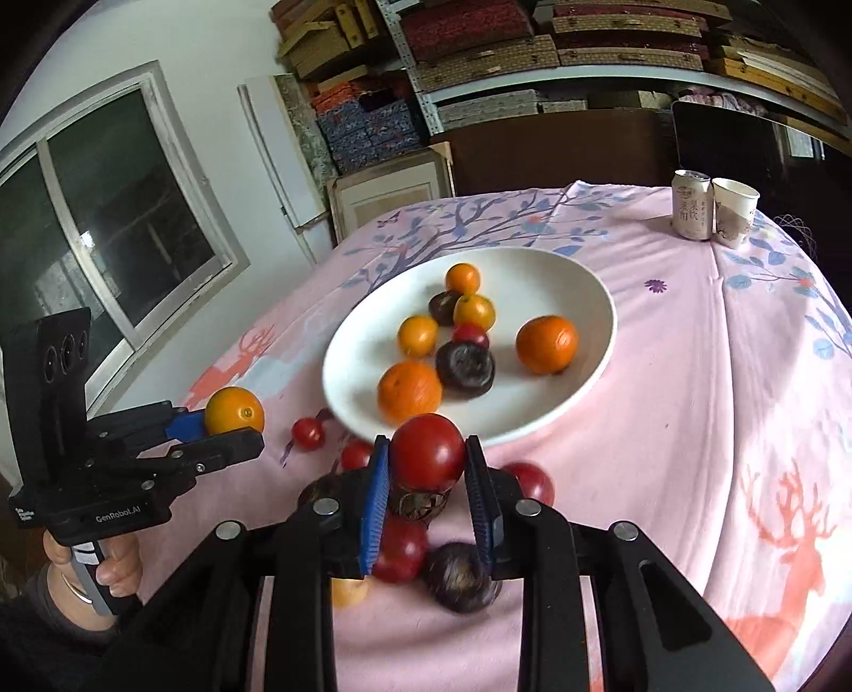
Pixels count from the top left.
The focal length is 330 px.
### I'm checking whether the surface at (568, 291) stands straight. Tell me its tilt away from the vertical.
53 degrees

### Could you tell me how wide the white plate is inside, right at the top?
0.247 m

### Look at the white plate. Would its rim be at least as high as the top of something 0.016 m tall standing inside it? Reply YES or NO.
YES

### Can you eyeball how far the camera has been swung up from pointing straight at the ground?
53 degrees

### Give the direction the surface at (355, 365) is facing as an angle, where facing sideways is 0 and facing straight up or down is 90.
50 degrees

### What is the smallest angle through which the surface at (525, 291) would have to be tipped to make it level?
15 degrees

